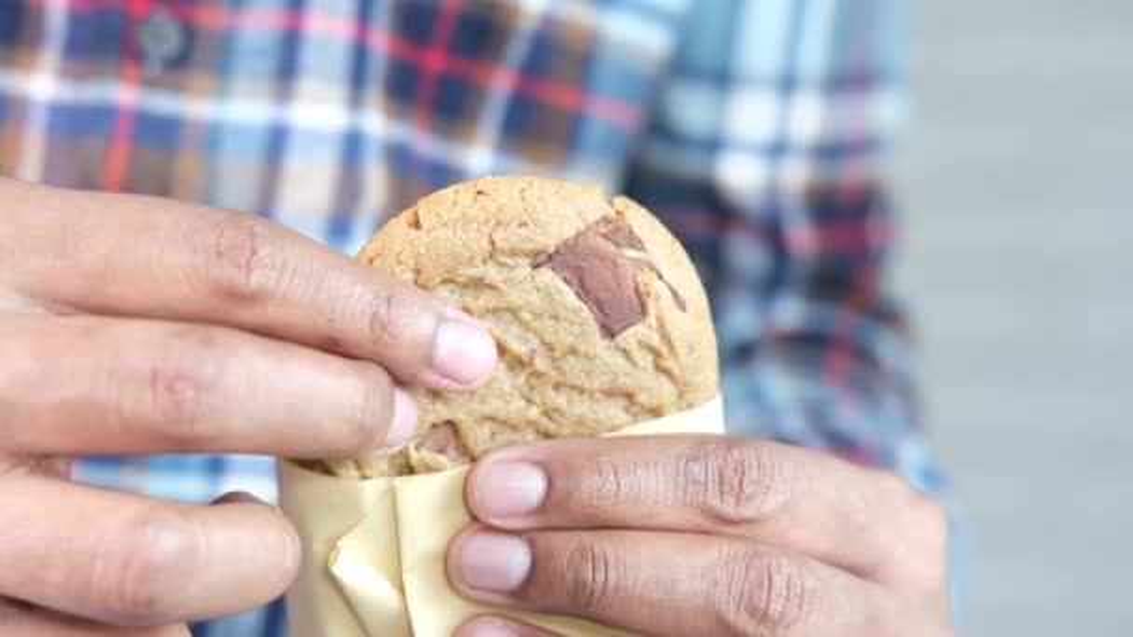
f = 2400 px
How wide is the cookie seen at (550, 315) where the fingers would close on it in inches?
2.5
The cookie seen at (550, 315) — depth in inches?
16.9
